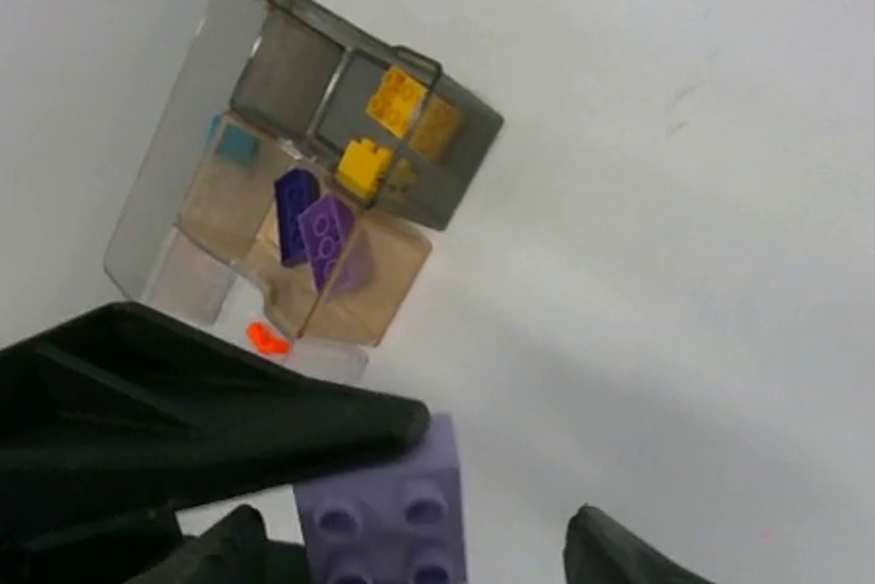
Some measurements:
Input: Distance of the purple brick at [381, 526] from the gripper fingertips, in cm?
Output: 0.7
